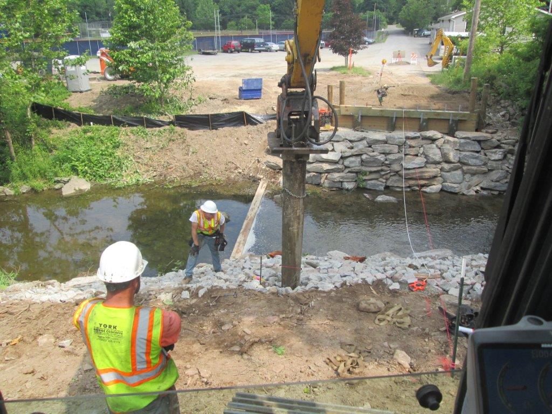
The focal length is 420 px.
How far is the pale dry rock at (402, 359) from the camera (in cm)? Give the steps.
Edge pixels: (394, 353), (411, 367)
Actual size ≈ 25.9 cm
Size in the image = √((411 − 394)² + (367 − 353)²) = 22 px
Depth = focal length × actual size ÷ size in the image = 420 × 25.9 ÷ 22 = 494.5 cm
